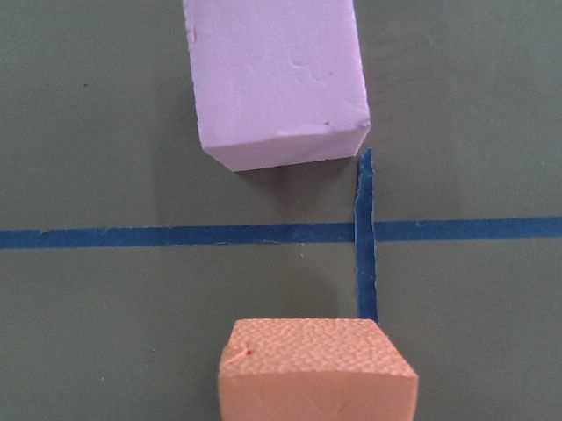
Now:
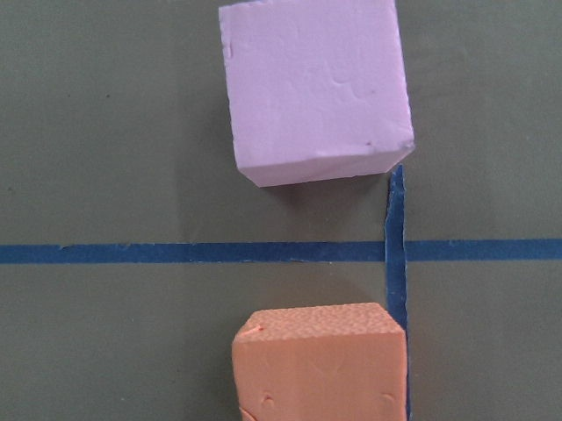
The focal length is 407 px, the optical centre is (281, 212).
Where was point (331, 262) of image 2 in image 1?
[303, 244]
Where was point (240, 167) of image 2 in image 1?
[204, 147]
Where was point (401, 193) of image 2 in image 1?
[370, 175]
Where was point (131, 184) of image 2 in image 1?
[108, 171]
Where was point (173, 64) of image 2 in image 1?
[148, 53]
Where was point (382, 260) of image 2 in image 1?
[352, 240]
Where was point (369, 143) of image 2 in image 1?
[327, 122]
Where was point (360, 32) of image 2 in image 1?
[318, 16]
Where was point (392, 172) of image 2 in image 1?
[361, 155]
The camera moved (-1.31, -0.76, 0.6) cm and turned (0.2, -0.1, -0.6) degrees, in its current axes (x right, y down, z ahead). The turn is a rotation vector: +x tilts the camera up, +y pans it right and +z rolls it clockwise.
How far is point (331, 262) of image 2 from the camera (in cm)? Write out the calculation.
Match in image 1: (303, 244)
Lens distortion: small
Without the rotation = (303, 244) rotated by (-0.2, 0.1, 0.6) degrees = (303, 246)
Parallax in x = 303 - 331 = -28 px
Pixels from centre = 303 - 281 = 22 px
Depth = (focal length * move right - pixels from centre * move ahead) / parallax = (407 * (-1.31) - 22 * 0.6) / (-28) = (-533.17 - 13.2) / (-28) = -546.37 / (-28) = 19.5 cm
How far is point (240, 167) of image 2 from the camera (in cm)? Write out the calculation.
Match in image 1: (204, 147)
Lens distortion: small
Without the rotation = (204, 147) rotated by (-0.2, 0.1, 0.6) degrees = (205, 148)
Parallax in x = 205 - 240 = -35 px
Pixels from centre = 205 - 281 = -76 px
Depth = (focal length * move right - pixels from centre * move ahead) / parallax = (407 * (-1.31) - (-76) * 0.6) / (-35) = (-533.17 - (-45.6)) / (-35) = -487.57 / (-35) = 13.9 cm
